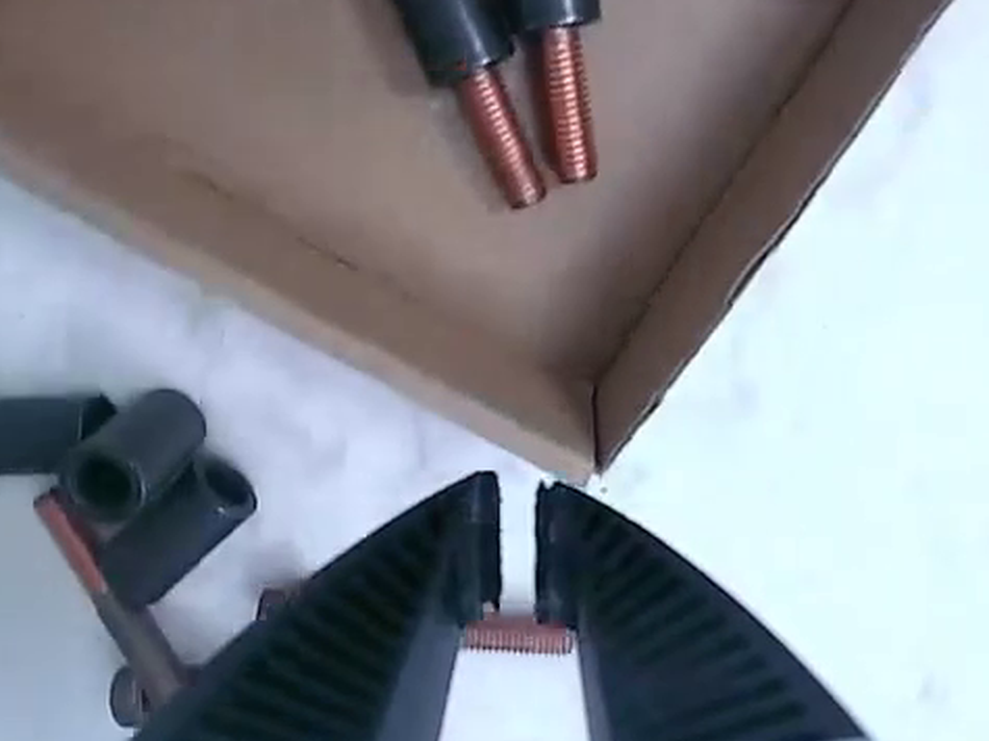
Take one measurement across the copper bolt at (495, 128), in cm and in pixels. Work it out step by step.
Real size ≈ 2.7 cm
Edge pixels: (473, 73), (526, 204)
Apparent size = √((526 − 473)² + (204 − 73)²) = 141 px
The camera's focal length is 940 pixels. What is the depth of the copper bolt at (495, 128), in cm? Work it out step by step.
Distance = focal length × real size / apparent size = 940 × 2.7 / 141 = 18.0 cm
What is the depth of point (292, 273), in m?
0.18
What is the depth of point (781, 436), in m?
0.21
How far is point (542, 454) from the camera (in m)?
0.17
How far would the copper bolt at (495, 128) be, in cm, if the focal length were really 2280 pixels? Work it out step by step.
Distance = focal length × real size / apparent size = 2280 × 2.7 / 141 = 43.7 cm
